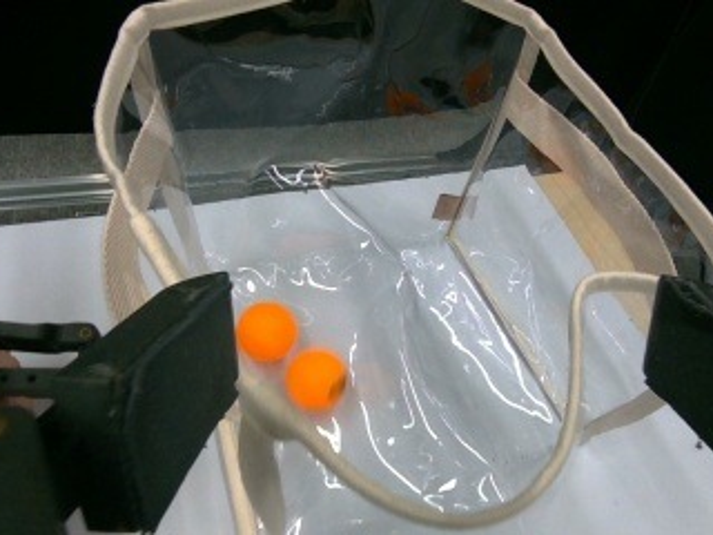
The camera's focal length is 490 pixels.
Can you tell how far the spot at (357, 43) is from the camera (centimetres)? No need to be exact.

About 30 centimetres.

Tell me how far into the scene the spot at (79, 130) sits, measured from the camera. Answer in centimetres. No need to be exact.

About 111 centimetres.

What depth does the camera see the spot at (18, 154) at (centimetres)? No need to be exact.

About 113 centimetres.

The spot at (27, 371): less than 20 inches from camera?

Yep.

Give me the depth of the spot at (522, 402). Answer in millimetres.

About 349 millimetres.

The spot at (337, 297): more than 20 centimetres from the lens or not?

Yep.

